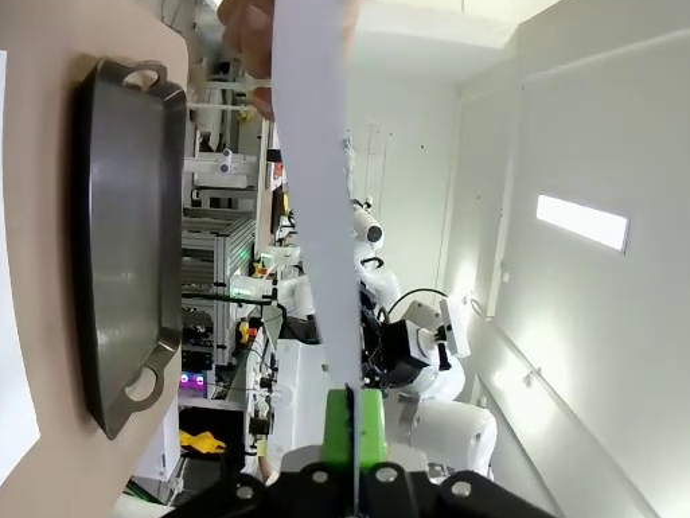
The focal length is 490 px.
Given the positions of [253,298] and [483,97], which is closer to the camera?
[253,298]

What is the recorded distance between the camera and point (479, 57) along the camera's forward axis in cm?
424.3

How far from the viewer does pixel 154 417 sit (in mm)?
671

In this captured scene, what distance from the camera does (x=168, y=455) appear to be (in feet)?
6.589

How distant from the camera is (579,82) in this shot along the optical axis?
9.123 feet

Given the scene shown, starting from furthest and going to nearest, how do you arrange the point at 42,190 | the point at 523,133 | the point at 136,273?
the point at 523,133
the point at 136,273
the point at 42,190

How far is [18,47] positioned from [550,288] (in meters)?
3.286

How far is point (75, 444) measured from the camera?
0.418m

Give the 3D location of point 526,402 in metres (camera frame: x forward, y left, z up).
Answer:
(3.230, -1.313, -1.035)

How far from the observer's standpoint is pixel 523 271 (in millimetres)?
3548

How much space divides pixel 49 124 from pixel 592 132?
2984 mm

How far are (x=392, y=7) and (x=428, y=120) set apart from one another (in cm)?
144.8

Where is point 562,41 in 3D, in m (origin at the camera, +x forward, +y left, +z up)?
(2.965, -1.549, 1.548)

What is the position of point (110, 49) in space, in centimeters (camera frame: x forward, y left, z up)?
(43.2, 24.3, 21.9)

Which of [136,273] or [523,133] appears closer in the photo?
[136,273]

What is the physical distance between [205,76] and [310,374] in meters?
2.788

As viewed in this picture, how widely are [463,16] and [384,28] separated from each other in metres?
0.872

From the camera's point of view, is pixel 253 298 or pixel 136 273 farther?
pixel 253 298

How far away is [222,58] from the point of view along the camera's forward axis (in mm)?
4276

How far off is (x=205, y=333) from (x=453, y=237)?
355.4cm

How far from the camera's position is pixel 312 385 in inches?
96.79

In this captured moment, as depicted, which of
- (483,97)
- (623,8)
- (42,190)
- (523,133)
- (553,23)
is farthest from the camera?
(483,97)

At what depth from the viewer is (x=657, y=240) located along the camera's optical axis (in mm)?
2033
